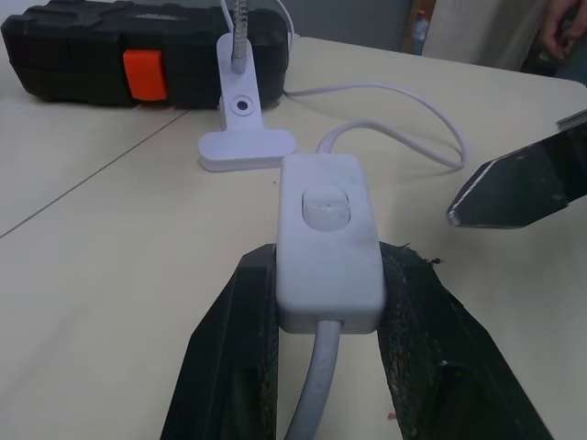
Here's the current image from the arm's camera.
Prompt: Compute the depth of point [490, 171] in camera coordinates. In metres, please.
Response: Roughly 0.134 m.

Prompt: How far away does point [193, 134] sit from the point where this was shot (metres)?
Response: Roughly 0.309 m.

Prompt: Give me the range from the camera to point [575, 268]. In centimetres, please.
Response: Roughly 20.7 cm.

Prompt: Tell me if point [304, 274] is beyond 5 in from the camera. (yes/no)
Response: No.

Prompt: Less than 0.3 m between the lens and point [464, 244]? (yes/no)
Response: Yes.

